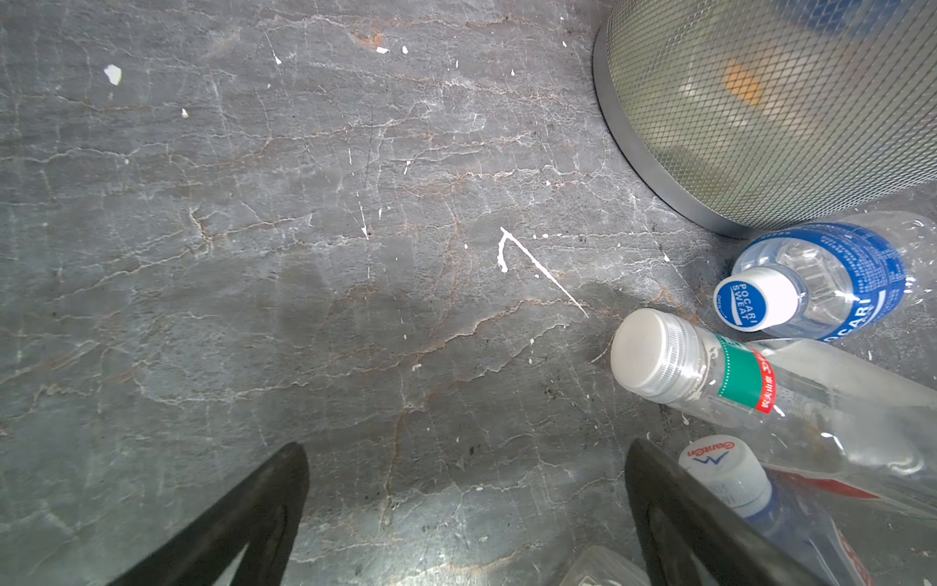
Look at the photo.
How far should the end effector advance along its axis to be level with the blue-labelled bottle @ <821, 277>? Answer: 9.0 cm
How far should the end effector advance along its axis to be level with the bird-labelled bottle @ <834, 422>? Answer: 4.0 cm
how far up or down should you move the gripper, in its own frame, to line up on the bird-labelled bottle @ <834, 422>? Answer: down: 3.1 cm
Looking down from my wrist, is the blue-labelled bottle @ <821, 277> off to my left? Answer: nope
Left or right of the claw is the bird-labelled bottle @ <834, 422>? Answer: right
